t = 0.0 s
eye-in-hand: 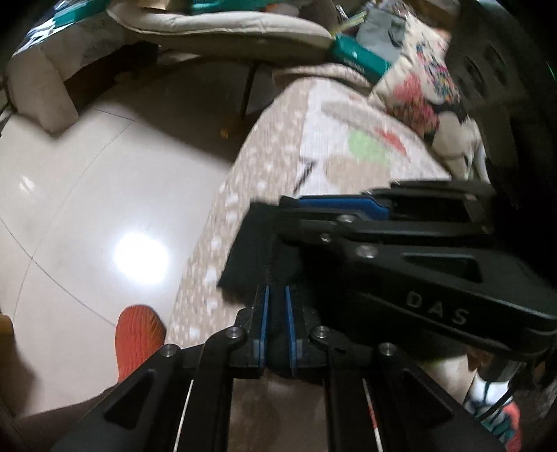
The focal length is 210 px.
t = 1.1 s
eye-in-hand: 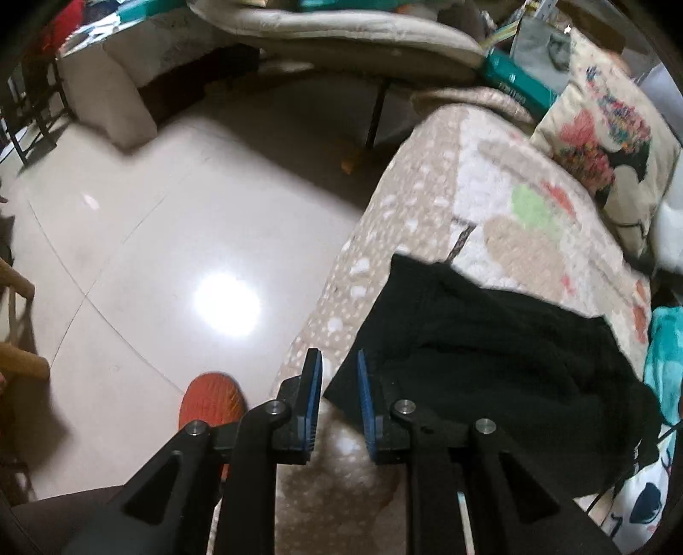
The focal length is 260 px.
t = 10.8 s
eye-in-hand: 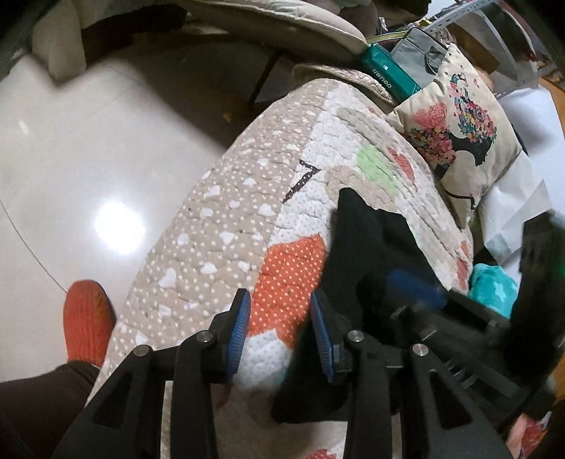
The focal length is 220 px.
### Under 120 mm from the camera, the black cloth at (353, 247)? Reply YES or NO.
NO

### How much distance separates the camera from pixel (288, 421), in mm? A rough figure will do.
115 mm from the camera.

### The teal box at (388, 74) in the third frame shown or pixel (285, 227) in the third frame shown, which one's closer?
Pretty sure it's pixel (285, 227) in the third frame shown.

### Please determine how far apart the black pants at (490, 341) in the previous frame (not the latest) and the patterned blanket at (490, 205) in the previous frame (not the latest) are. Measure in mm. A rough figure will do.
About 160 mm.

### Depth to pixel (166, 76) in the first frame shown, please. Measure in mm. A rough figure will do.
Estimated at 716 mm.

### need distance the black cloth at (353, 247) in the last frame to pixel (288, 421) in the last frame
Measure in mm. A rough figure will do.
The distance is about 147 mm.

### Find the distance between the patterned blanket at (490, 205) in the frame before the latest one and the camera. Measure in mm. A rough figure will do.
Close to 225 mm.

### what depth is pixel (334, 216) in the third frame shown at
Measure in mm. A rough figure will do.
I'd say 208 mm.

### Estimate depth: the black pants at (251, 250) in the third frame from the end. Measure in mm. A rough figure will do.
I'd estimate 171 mm.

